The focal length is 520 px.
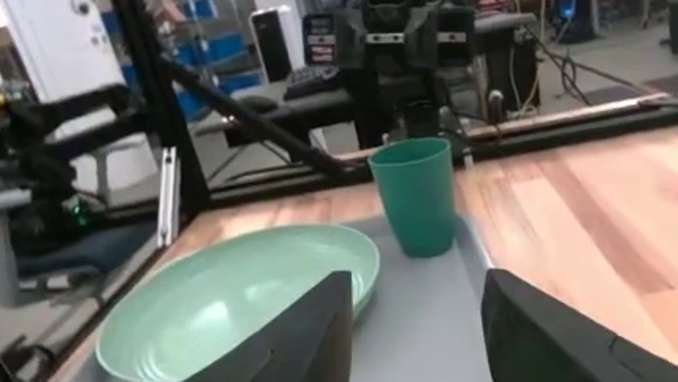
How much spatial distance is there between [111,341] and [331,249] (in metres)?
0.23

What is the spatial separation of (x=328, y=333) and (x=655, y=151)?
679mm

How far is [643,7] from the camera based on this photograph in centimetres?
459.0

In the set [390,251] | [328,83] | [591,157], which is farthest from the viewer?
[328,83]

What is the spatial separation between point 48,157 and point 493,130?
66.5 centimetres

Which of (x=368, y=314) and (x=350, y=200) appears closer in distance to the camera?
(x=368, y=314)

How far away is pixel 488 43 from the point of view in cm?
114.5

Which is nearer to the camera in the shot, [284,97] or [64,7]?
[284,97]

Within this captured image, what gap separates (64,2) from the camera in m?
3.72

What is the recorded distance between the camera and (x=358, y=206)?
0.69 metres

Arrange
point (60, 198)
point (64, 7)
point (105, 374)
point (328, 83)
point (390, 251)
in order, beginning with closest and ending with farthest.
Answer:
point (105, 374)
point (390, 251)
point (60, 198)
point (328, 83)
point (64, 7)

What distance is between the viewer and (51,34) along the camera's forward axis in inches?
145.61

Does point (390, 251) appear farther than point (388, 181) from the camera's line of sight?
Yes

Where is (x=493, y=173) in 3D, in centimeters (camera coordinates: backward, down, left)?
(-68.1, -2.3, -20.9)

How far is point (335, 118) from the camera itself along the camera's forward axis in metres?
1.17

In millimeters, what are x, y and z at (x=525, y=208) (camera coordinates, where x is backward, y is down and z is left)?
(-557, 19, -207)

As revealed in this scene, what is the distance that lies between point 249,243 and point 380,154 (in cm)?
19.1

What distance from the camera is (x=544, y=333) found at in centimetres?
7.3

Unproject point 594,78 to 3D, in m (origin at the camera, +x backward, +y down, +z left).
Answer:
(-4.135, -0.931, -2.120)

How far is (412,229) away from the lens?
1.634 ft

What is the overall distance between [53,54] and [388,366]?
4062 mm

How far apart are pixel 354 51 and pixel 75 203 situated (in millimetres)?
525

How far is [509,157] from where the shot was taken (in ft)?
2.39
